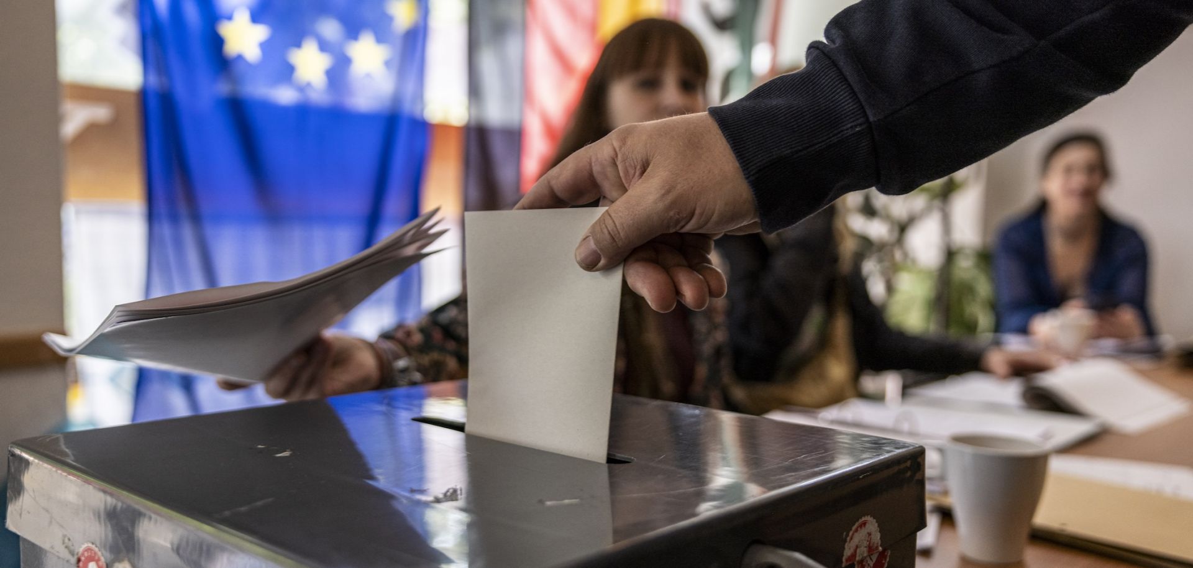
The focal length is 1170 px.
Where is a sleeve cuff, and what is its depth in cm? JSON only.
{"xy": [799, 142], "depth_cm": 69.5}
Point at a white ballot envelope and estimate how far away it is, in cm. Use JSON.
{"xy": [538, 332], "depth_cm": 67.5}
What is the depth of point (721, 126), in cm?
69.0
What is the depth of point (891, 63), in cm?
69.8
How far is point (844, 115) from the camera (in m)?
0.698
